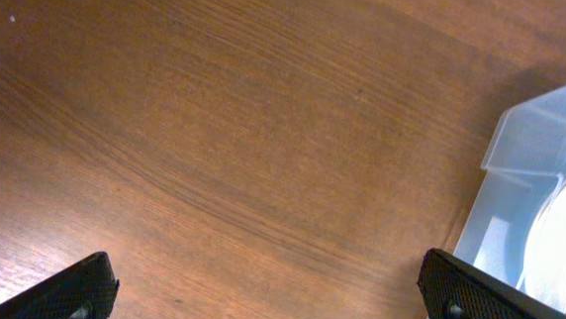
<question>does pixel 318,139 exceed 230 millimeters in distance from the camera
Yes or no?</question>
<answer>Yes.</answer>
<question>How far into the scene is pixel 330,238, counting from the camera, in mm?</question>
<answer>Approximately 321 millimeters.</answer>
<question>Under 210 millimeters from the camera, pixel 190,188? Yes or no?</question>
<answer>No.</answer>
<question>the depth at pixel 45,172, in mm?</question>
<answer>It's 313 millimeters away.</answer>
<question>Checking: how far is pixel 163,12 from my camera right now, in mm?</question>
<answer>Depth: 321 millimeters.</answer>
